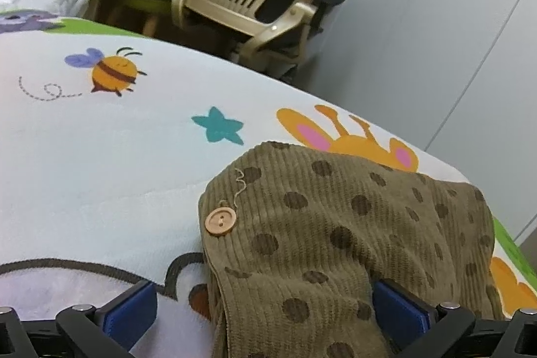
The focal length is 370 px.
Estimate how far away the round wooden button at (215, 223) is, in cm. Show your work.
True span ~ 1.2 cm
Edge pixels: (206, 230), (234, 212)
Apparent span = sqrt((234 - 206)**2 + (230 - 212)**2) = 33 px
Distance = focal length * true span / apparent span = 370 * 1.2 / 33 = 13.5 cm
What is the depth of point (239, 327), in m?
0.109
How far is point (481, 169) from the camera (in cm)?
79.9
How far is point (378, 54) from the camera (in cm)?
114.6
